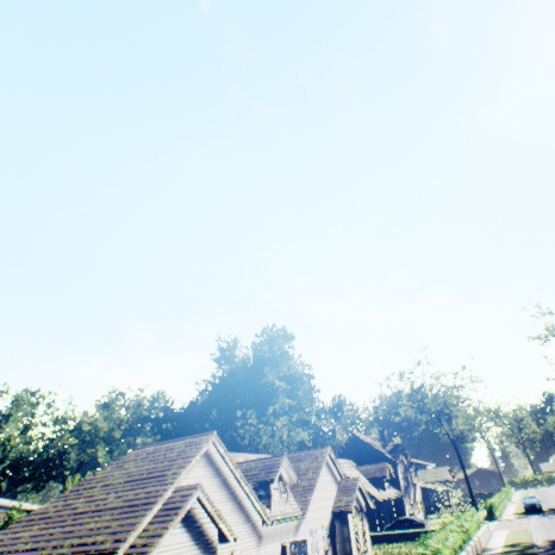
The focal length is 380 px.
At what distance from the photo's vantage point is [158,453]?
21.4 meters

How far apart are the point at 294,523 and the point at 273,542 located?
9.31 feet

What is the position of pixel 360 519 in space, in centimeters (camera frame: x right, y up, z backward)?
(705, -2013, -3168)

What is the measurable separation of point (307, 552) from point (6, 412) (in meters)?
75.7

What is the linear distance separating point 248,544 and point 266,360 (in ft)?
184

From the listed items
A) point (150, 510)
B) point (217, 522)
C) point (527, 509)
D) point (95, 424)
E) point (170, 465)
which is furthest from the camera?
point (95, 424)

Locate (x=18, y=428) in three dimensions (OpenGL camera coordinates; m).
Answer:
(-47.22, -28.31, -76.79)

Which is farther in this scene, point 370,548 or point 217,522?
point 370,548

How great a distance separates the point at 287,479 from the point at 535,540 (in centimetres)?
1869

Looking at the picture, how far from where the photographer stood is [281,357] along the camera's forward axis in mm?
79647

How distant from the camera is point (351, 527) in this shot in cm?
2996

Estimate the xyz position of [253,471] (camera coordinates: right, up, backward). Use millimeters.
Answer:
(-1398, -13072, -26256)

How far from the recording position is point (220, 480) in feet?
69.1

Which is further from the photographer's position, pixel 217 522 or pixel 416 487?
pixel 416 487

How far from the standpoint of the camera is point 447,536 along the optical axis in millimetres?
21450

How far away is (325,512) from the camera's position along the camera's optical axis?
29.5m

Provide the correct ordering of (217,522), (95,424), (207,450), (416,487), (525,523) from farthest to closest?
(95,424), (416,487), (525,523), (207,450), (217,522)

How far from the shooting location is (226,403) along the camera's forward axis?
7377 cm

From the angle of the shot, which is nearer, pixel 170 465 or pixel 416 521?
pixel 170 465

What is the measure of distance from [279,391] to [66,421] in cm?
3398

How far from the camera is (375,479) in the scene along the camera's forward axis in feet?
144

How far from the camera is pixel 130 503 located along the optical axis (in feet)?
57.9

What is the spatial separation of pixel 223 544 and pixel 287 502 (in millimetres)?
7232
